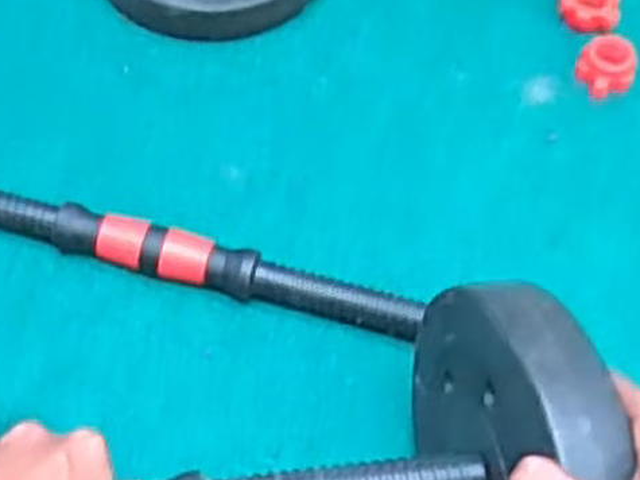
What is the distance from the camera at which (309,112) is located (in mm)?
767

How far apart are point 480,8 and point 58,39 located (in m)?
0.33

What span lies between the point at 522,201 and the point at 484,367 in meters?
0.26

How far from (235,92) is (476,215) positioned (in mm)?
197

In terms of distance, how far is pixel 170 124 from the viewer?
75.0 centimetres

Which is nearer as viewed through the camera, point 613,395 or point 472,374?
point 613,395

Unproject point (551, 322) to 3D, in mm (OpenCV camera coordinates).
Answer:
(100, 35, 472)

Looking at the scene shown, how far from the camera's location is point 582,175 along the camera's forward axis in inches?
29.61

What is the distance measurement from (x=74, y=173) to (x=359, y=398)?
0.26 metres

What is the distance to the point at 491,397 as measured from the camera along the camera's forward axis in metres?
0.50

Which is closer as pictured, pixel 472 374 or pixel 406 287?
pixel 472 374

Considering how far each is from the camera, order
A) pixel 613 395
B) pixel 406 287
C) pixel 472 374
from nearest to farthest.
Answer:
1. pixel 613 395
2. pixel 472 374
3. pixel 406 287

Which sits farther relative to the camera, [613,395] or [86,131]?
[86,131]

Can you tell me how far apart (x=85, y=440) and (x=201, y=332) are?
185 millimetres

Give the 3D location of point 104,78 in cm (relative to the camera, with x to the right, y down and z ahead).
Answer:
(-16.2, -12.1, 77.0)

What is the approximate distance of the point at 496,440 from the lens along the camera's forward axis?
0.50m

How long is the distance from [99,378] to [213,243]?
111 millimetres

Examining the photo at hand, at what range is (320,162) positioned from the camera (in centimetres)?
74.6

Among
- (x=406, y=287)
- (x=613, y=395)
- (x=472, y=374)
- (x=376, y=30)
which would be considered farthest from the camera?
(x=376, y=30)

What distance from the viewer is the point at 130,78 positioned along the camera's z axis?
769 millimetres

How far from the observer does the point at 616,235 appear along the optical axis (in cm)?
72.7

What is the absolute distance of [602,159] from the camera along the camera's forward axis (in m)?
0.76

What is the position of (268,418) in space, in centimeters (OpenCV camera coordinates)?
(-3.2, 10.7, 64.0)
